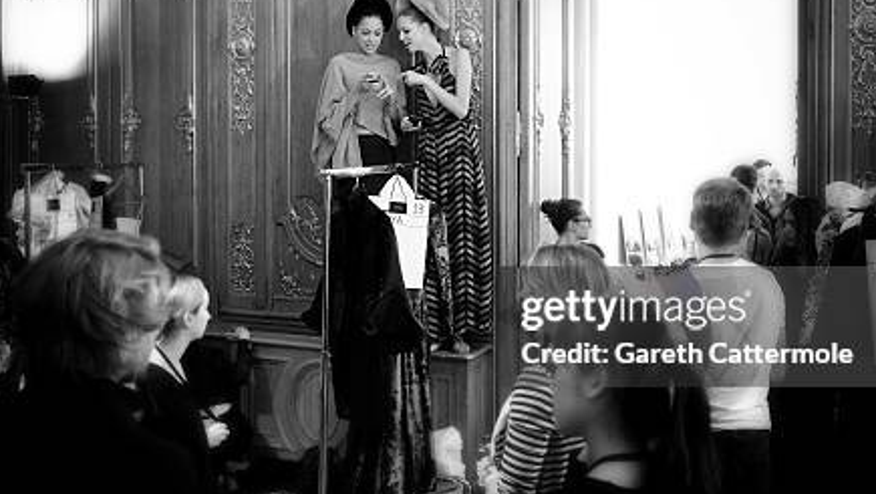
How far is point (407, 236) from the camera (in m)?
3.369
